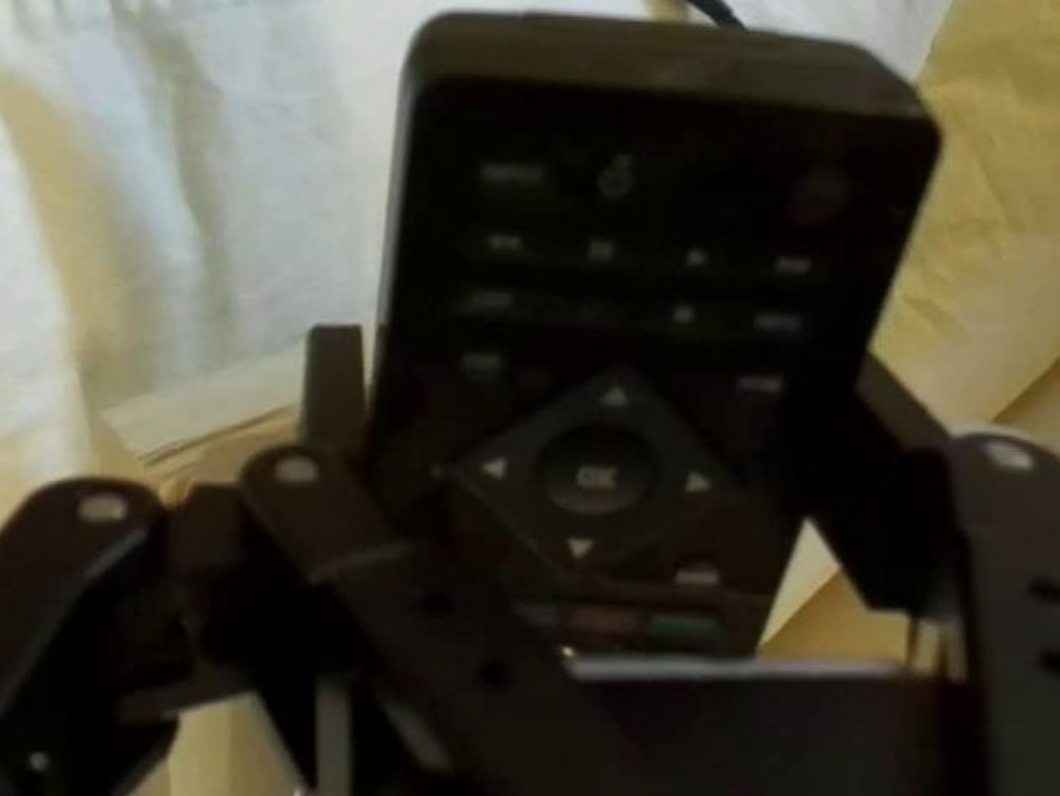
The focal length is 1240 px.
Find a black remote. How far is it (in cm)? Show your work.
Pixel: (659, 176)
Endpoints: (382, 306), (860, 362)
Size in the image = √((860 − 382)² + (362 − 306)²) = 481 px
True size ≈ 5.4 cm
Distance = focal length × true size ÷ size in the image = 1240 × 5.4 ÷ 481 = 13.9 cm
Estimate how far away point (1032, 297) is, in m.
1.14
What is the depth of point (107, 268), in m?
0.27
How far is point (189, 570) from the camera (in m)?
0.11
